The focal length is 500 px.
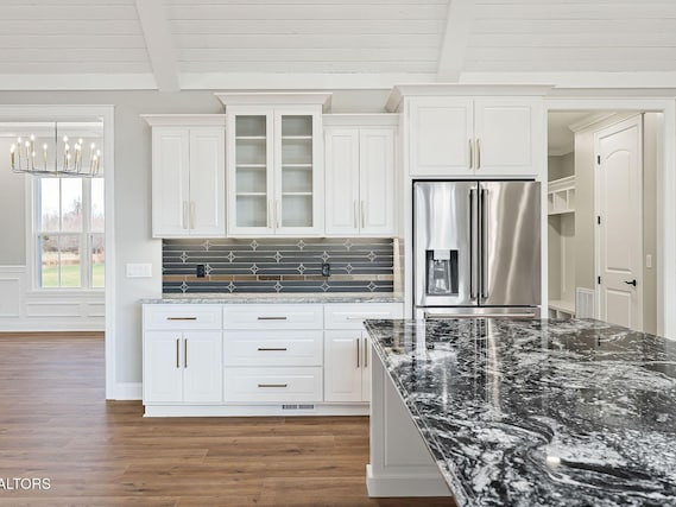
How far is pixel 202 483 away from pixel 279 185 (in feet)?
7.05

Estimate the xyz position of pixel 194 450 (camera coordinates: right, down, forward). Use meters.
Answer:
(-0.88, 1.21, 3.05)

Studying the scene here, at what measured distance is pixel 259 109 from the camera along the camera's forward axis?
3.83 m

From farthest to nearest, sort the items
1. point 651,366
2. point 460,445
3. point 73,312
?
point 73,312 > point 651,366 > point 460,445

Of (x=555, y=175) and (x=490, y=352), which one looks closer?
(x=490, y=352)

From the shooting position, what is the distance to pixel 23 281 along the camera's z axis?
277 inches

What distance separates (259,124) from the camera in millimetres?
3888

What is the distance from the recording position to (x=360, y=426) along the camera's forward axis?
11.4 ft

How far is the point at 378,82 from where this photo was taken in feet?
13.3

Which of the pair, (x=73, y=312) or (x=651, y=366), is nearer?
(x=651, y=366)

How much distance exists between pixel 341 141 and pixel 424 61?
905mm

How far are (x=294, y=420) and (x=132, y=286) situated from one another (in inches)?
68.2

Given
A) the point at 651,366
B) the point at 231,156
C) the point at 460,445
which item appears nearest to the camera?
the point at 460,445

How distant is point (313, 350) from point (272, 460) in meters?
0.92

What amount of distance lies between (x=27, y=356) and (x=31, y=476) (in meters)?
3.36

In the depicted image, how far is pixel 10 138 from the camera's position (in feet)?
22.8

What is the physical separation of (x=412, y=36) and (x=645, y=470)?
3517 mm

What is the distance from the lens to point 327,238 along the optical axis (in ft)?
13.4

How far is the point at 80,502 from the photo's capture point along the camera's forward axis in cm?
242

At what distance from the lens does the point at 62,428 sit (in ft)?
11.2

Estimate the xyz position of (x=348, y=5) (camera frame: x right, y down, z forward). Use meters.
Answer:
(0.07, -1.75, 3.55)

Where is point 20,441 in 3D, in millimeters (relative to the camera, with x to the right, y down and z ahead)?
(-2045, 1210, 3173)

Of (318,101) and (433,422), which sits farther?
(318,101)
